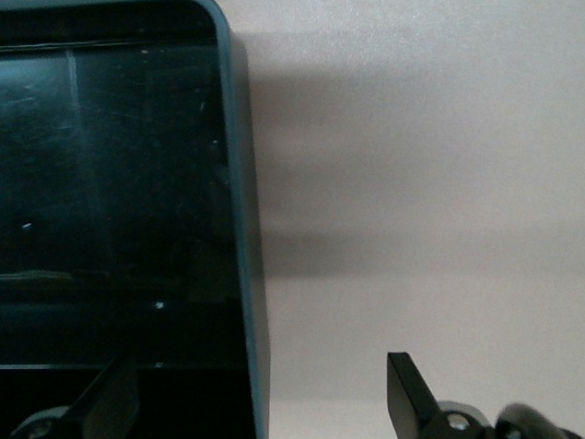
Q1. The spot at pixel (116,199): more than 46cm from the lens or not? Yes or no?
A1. No

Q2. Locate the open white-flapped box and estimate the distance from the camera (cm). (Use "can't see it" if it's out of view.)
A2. can't see it

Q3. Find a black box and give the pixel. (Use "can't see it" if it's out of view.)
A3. (80,216)

